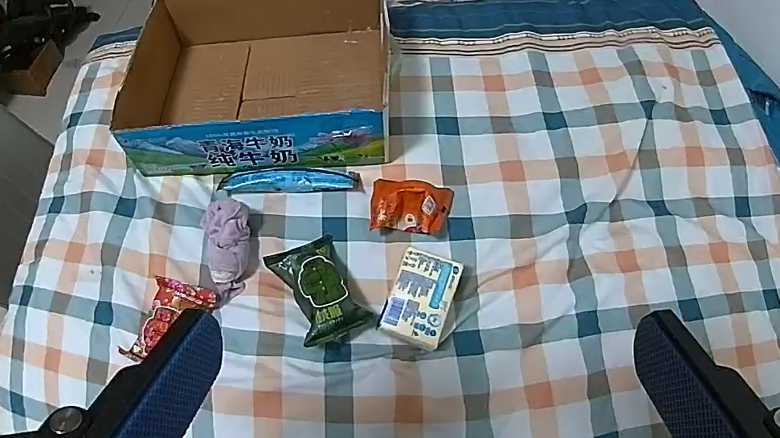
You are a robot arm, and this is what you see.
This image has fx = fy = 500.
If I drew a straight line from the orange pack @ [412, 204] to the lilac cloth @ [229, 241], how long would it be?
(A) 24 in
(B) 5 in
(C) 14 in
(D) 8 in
(D) 8 in
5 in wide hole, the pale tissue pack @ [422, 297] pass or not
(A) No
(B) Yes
(B) Yes
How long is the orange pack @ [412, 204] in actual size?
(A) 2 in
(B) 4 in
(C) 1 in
(B) 4 in
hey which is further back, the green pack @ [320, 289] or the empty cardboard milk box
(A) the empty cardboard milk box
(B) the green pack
(A) the empty cardboard milk box
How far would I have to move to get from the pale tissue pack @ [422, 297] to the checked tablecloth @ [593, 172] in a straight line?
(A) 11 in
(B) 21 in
(A) 11 in
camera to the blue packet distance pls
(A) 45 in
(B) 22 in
(B) 22 in
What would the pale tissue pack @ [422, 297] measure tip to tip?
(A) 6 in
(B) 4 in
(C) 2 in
(B) 4 in
